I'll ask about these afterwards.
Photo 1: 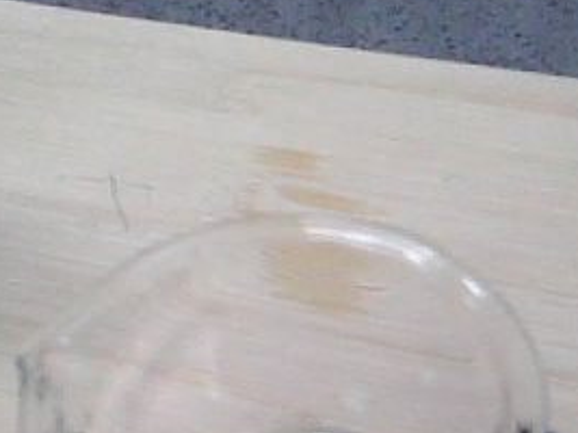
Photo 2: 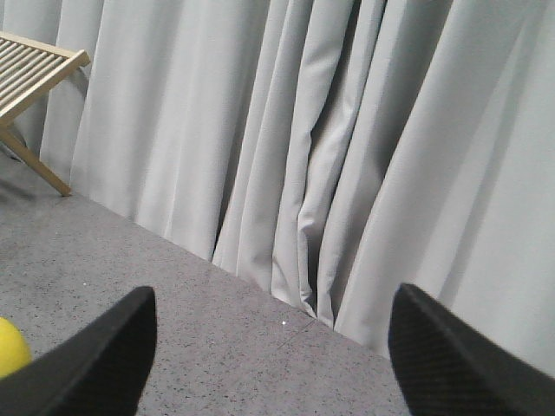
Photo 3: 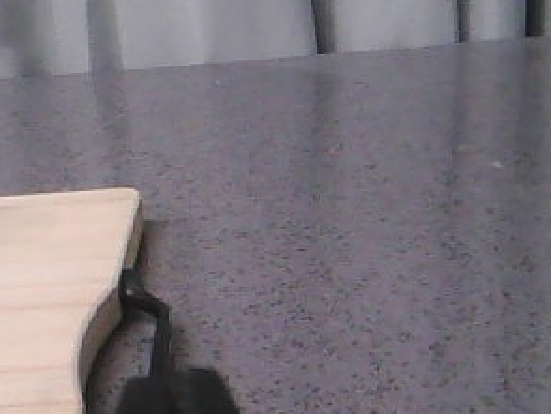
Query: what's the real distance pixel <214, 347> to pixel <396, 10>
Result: 465 millimeters
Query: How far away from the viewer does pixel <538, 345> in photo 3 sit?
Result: 317 millimeters
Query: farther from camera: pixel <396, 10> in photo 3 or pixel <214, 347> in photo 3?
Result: pixel <396, 10> in photo 3
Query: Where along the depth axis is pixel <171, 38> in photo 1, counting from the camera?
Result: 276 millimeters
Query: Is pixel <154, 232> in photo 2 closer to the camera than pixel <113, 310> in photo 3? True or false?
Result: false
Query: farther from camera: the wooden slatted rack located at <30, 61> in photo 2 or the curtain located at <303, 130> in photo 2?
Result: the wooden slatted rack
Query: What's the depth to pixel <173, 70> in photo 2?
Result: 729 millimeters
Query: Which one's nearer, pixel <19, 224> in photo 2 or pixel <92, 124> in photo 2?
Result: pixel <19, 224> in photo 2
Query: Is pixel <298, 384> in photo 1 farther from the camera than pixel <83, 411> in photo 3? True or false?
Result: false
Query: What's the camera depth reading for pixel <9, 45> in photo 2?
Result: 842 millimeters
